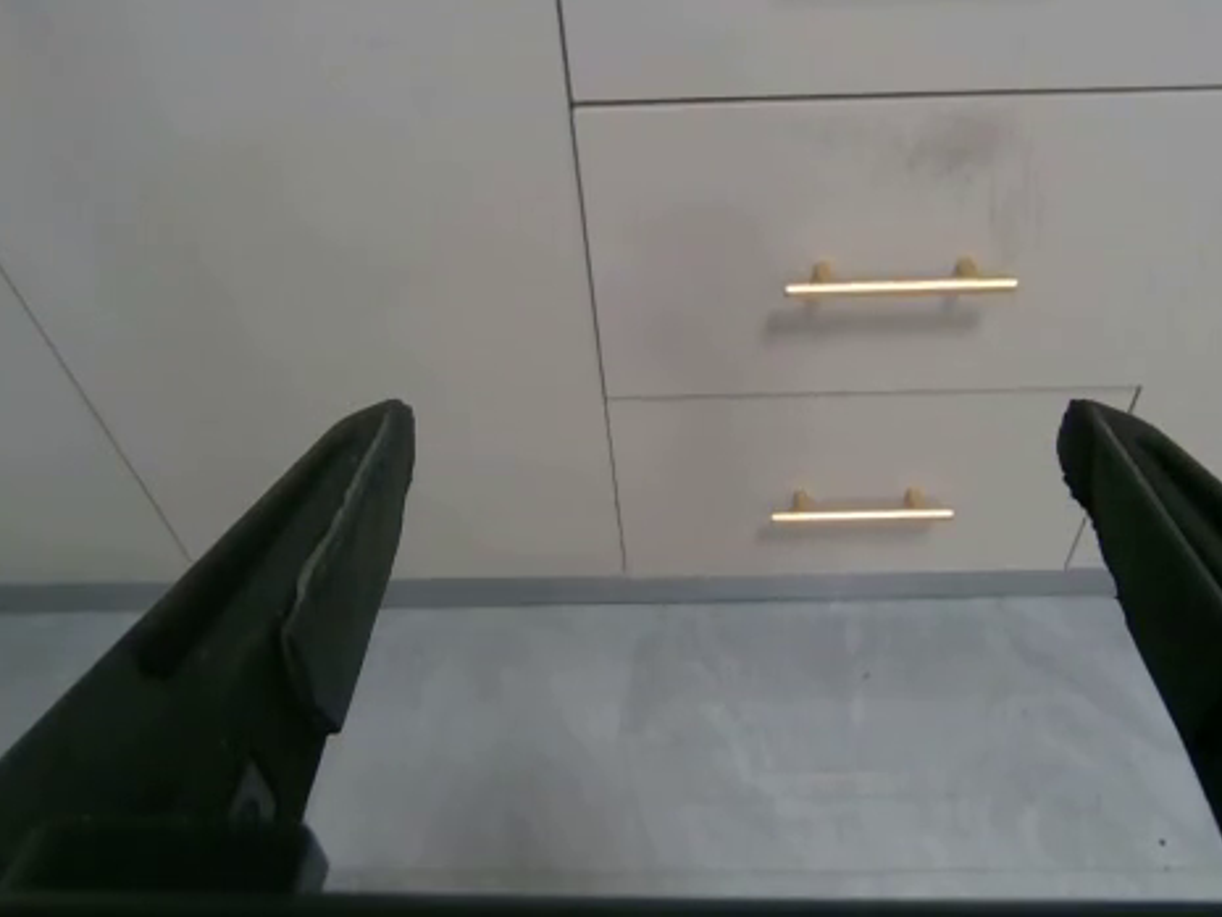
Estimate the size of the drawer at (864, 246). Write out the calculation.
Actual span ~ 39.2 cm
Edge pixels: (593, 254), (1199, 237)
Span in pixels = sqrt((1199 - 593)**2 + (254 - 237)**2) = 606 px
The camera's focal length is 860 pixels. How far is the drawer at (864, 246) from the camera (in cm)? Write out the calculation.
Distance = focal length * actual span / span in pixels = 860 * 39.2 / 606 = 55.6 cm
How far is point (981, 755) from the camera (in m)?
0.708
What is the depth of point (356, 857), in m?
0.679
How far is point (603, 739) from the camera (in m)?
0.735
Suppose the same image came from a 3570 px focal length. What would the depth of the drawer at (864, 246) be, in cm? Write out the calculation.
Distance = focal length * actual span / span in pixels = 3570 * 39.2 / 606 = 230.9 cm
